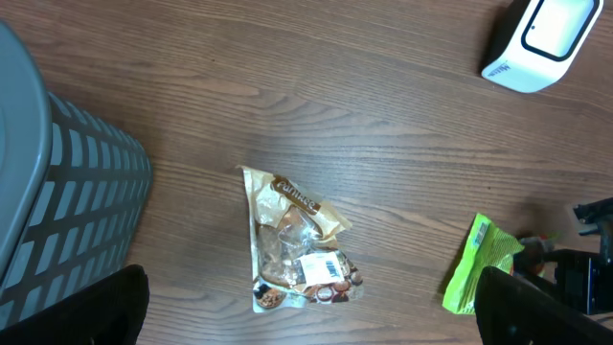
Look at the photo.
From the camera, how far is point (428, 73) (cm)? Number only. 45.0
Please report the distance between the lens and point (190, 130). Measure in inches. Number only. 16.4
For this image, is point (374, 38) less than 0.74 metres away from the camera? yes
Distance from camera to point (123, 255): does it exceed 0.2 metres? yes
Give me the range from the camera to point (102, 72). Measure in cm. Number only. 40.7
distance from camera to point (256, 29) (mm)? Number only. 427
